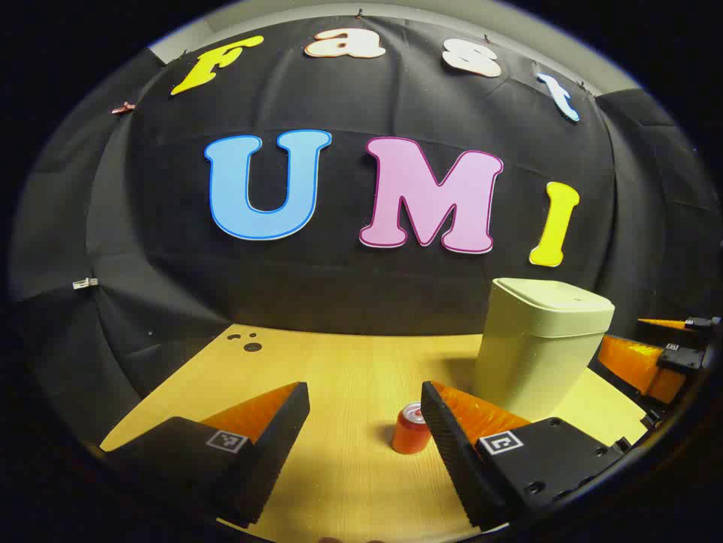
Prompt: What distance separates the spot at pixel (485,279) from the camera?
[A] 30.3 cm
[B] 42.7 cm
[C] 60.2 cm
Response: C

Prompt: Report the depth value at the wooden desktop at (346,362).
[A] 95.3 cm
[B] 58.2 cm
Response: B

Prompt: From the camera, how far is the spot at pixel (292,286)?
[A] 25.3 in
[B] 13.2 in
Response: A

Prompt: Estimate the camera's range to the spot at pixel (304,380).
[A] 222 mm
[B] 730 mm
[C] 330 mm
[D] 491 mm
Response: D

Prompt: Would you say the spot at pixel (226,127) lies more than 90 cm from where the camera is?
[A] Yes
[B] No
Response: B

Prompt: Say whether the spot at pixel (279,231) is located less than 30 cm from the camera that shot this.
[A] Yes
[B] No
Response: B

